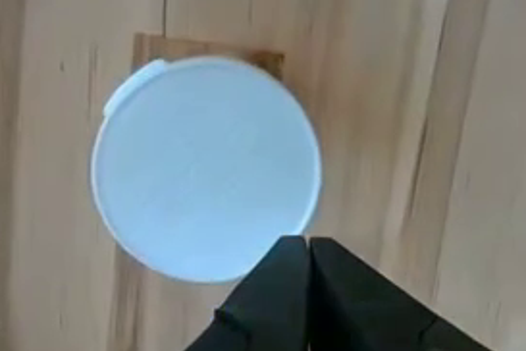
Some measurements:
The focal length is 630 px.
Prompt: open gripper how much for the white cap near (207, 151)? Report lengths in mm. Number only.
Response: 45

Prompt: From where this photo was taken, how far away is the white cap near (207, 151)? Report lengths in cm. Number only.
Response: 12.3

